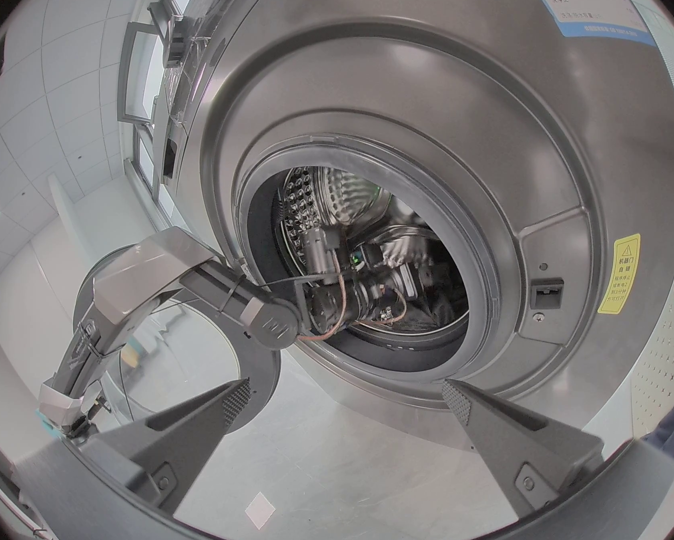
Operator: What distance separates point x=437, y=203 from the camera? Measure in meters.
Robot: 0.110 m
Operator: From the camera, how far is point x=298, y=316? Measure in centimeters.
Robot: 22.6 cm
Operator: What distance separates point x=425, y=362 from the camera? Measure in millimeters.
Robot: 239 mm
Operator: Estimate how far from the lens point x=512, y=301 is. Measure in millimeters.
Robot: 114 mm
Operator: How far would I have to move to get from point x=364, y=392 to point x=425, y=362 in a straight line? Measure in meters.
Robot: 0.189 m
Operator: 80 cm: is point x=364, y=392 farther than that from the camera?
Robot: no
